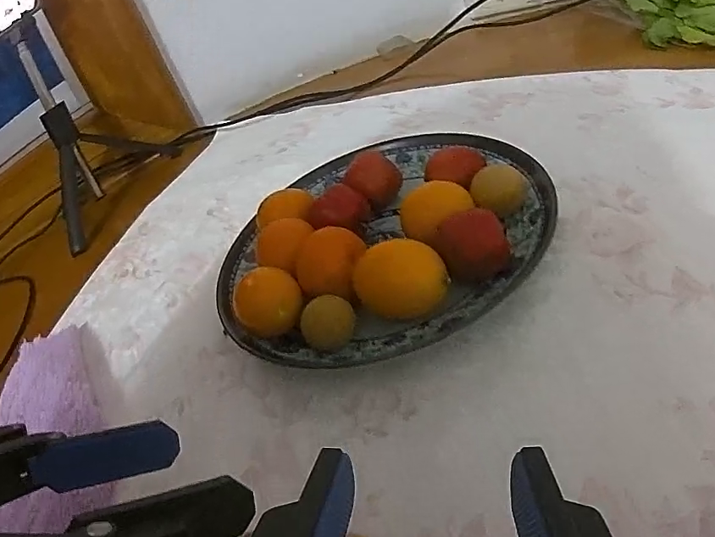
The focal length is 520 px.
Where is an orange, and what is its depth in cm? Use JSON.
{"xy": [266, 299], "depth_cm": 21.6}
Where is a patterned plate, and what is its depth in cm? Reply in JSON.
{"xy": [529, 231], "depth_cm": 23.5}
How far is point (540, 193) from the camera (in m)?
0.24
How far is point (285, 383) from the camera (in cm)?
22.6
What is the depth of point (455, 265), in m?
0.21
